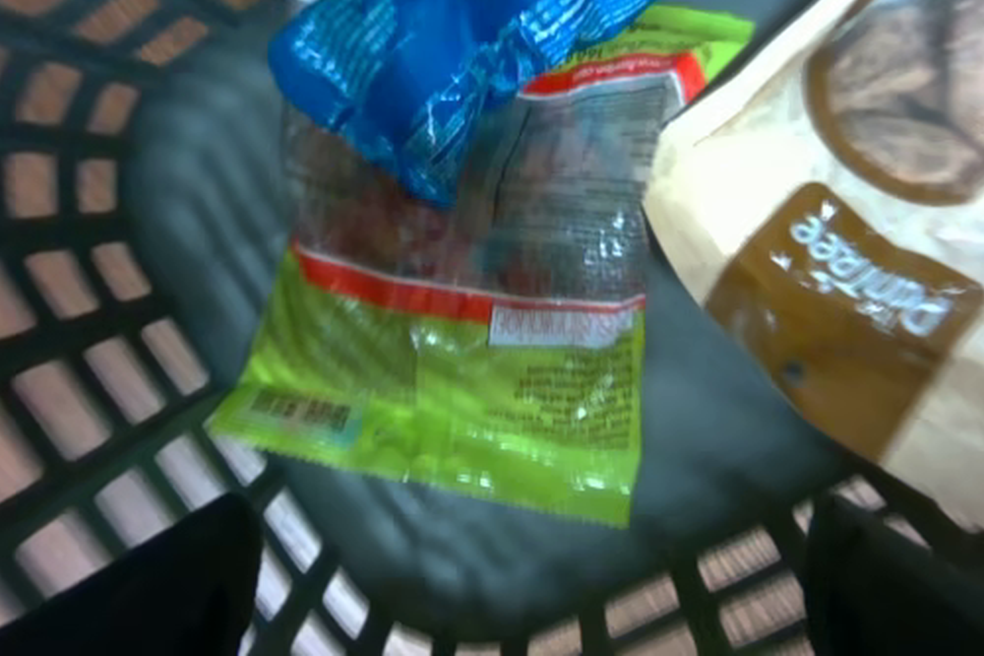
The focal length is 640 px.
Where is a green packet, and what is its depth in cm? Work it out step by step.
Location: (443, 371)
Opposite edges: (306, 184), (642, 269)
Span in the image = √((642 - 306)² + (269 - 184)²) = 347 px
Physical span ≈ 9.9 cm
Distance = focal length × physical span / span in the image = 640 × 9.9 / 347 = 18.3 cm
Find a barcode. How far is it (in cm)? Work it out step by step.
Location: (307, 410)
Opposite edges: (253, 399), (348, 420)
Span in the image = √((348 - 253)² + (420 - 399)²) = 97 px
Physical span ≈ 3.2 cm
Distance = focal length × physical span / span in the image = 640 × 3.2 / 97 = 21.1 cm
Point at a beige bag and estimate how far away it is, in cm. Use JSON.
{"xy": [888, 203], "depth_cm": 18.3}
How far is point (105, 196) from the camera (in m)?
0.202
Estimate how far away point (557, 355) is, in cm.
18.9
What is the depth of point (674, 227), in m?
0.187
